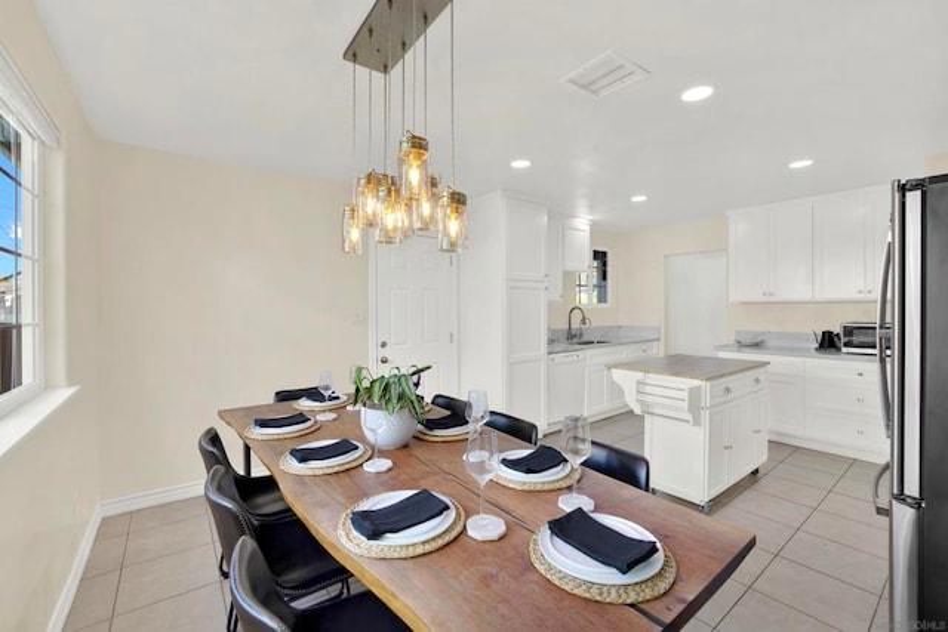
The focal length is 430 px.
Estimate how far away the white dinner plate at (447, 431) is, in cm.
201.6
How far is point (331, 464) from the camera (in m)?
1.591
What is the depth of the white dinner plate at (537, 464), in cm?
148.5
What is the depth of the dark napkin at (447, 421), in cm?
211.3
